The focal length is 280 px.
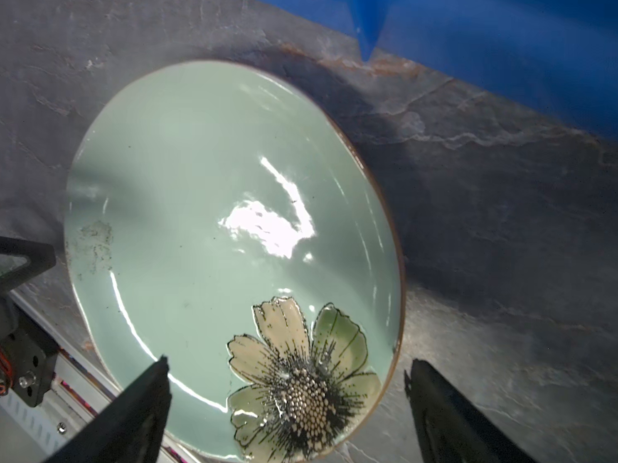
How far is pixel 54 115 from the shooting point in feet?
0.581

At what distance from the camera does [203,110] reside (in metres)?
0.120

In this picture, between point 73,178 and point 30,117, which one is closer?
point 73,178

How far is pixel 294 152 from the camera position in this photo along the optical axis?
0.388 feet

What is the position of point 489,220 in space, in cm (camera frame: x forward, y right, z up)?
(12.2, 7.4, 0.5)

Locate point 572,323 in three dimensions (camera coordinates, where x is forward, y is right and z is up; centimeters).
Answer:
(12.3, 10.5, -3.4)

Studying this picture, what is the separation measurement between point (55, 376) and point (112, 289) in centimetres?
14.9

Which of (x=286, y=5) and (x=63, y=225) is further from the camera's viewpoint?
(x=63, y=225)

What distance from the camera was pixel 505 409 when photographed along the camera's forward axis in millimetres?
137

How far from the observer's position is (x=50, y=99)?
0.176m

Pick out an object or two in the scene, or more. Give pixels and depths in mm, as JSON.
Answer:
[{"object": "flower", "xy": [302, 399], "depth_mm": 152}]

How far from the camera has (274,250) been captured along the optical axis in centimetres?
14.2

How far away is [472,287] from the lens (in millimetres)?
130

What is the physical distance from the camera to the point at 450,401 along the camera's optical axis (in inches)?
3.09

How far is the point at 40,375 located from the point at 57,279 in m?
0.085

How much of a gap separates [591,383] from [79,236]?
262 millimetres

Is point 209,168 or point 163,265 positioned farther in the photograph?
point 163,265

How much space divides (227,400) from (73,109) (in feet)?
0.656
